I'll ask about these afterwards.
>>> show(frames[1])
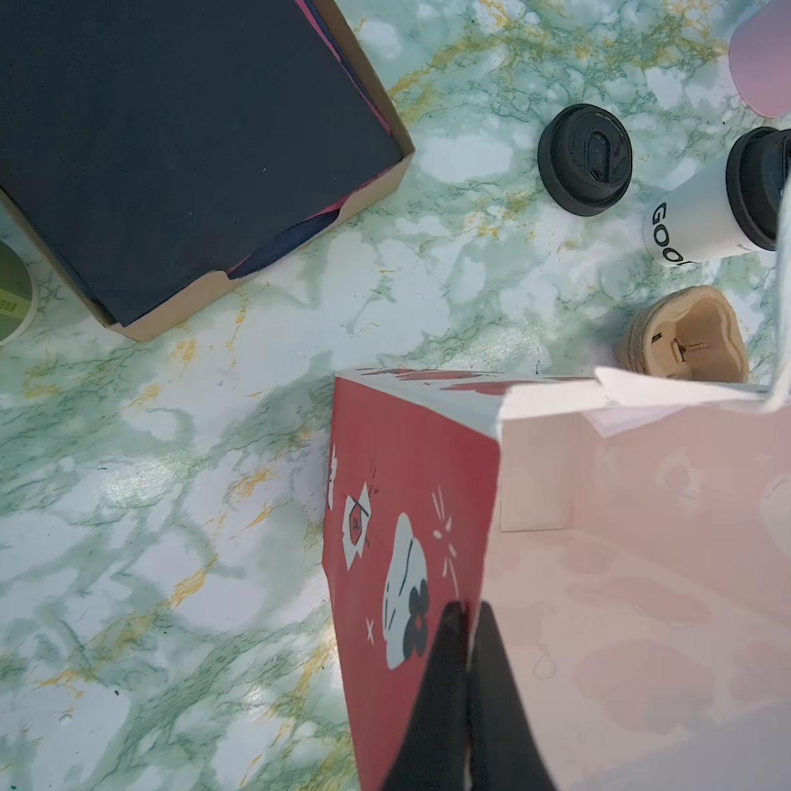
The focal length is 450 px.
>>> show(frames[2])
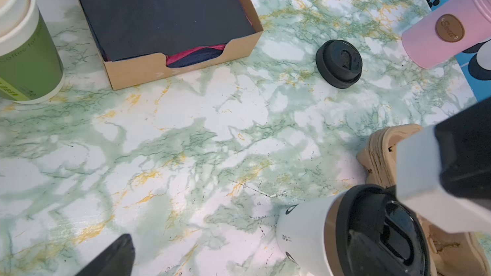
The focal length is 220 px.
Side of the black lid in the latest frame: right.
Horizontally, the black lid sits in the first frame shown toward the right.
